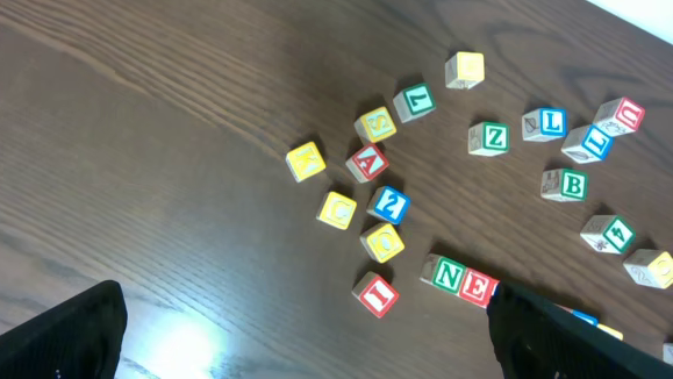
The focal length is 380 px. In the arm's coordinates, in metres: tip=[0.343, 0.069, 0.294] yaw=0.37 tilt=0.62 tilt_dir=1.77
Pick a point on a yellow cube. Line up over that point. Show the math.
Yellow cube: at (338, 205)
Where the gripper would land: (267, 245)
Gap right in the image ≈ 0.068 m
Gap up in the image ≈ 0.041 m
Image right, in the arm's axes = (cos(yaw), sin(yaw)) = (cos(0.37), sin(0.37)) = (0.932, 0.362)
Image up, in the arm's axes = (-sin(yaw), cos(yaw)) = (-0.362, 0.932)
Move = gap right × image right + gap up × image up = 0.068 × (0.932, 0.362) + 0.041 × (-0.362, 0.932) = (0.049, 0.063) m
New position = tip + move = (0.343, 0.069) + (0.049, 0.063) = (0.392, 0.132) m
Distance to move = √(0.049² + 0.063²) = 0.080 m
Lined up before moving (within 0.02 m)? 0.080 ≥ 0.02, so no
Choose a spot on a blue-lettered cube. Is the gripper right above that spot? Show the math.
Blue-lettered cube: at (387, 205)
Where the gripper would land: (267, 245)
Gap right in the image ≈ 0.119 m
Gap up in the image ≈ 0.041 m
Image right, in the arm's axes = (cos(yaw), sin(yaw)) = (cos(0.37), sin(0.37)) = (0.932, 0.362)
Image up, in the arm's axes = (-sin(yaw), cos(yaw)) = (-0.362, 0.932)
Move = gap right × image right + gap up × image up = 0.119 × (0.932, 0.362) + 0.041 × (-0.362, 0.932) = (0.096, 0.081) m
New position = tip + move = (0.343, 0.069) + (0.096, 0.081) = (0.439, 0.150) m
Distance to move = √(0.096² + 0.081²) = 0.126 m
Lined up (within 0.02 m)? 0.126 ≥ 0.02, so no
